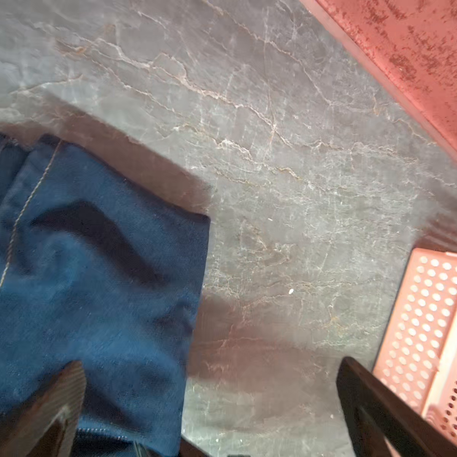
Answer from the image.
the pink perforated basket at (450, 332) left-right relation to gripper: right
fingertip plane to the pink perforated basket at (450, 332): 18 centimetres
